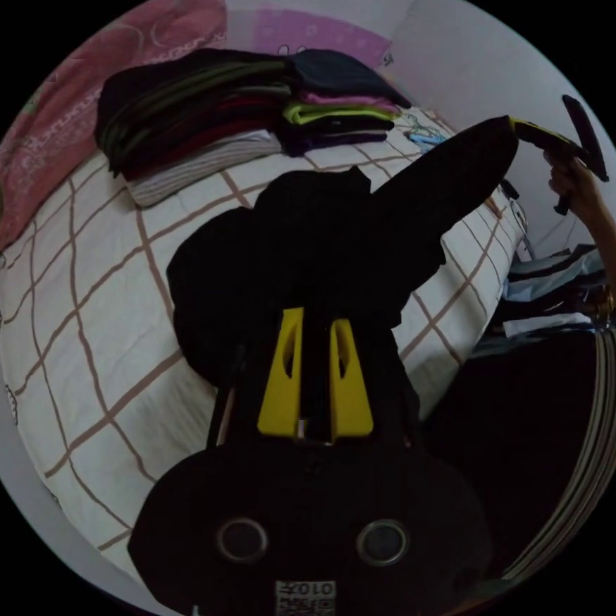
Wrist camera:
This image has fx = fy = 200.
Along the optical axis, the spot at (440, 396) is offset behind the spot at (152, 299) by 0.06 meters.
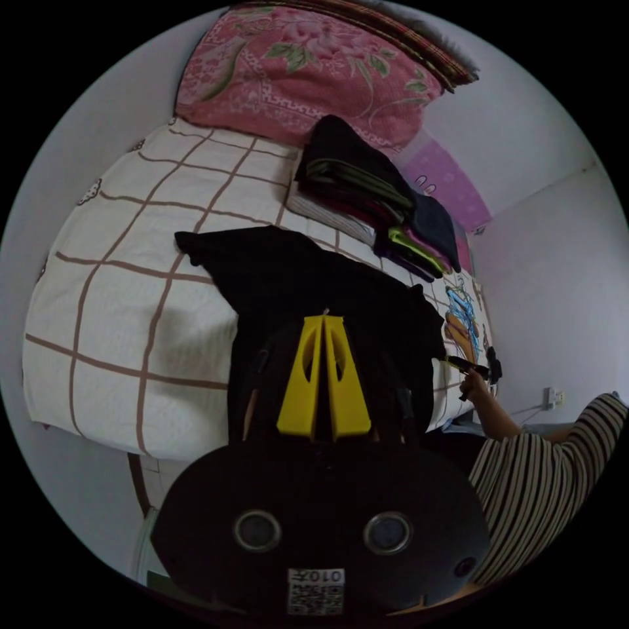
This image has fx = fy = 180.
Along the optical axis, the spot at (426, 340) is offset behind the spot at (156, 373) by 0.32 meters.
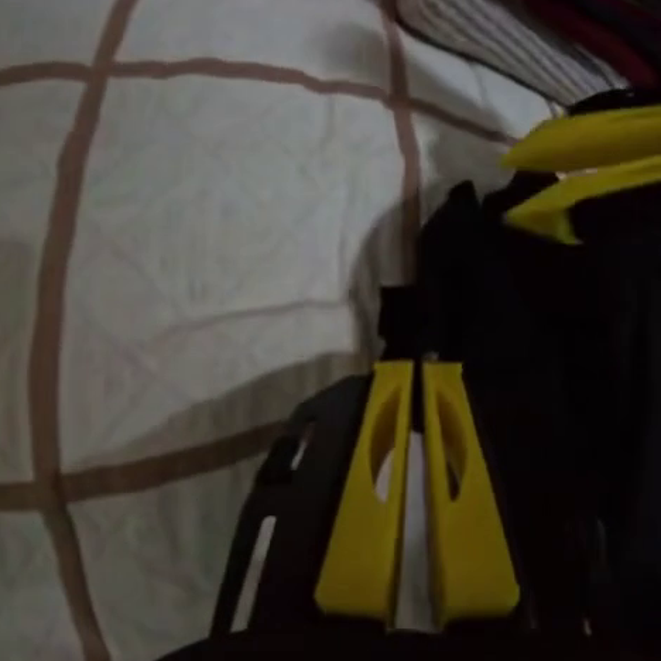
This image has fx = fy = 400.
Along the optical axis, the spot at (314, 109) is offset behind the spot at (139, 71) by 0.04 meters.
